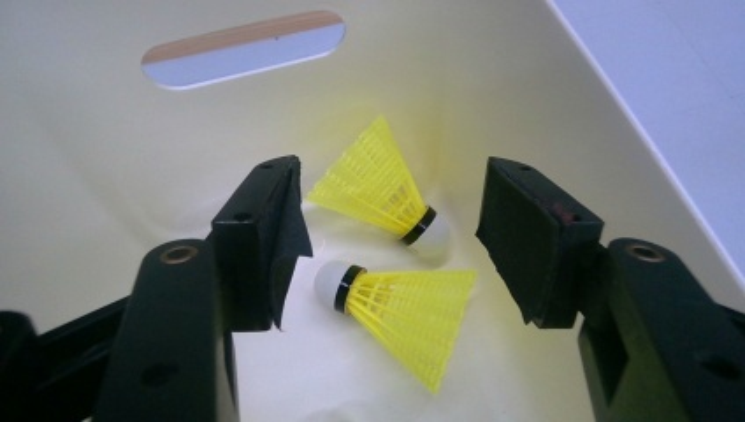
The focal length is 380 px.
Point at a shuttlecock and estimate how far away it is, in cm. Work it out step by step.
Position in the image: (406, 303)
Endpoints: (314, 287), (457, 333)
Span in pixels = sqrt((457 - 314)^2 + (333 - 287)^2) = 150 px
Actual span ≈ 8.0 cm
Depth = focal length * actual span / span in pixels = 380 * 8.0 / 150 = 20.3 cm
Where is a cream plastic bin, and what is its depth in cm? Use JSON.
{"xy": [130, 153], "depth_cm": 17.6}
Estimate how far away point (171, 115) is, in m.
0.172
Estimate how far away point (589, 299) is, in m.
0.081
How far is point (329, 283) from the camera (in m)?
0.204
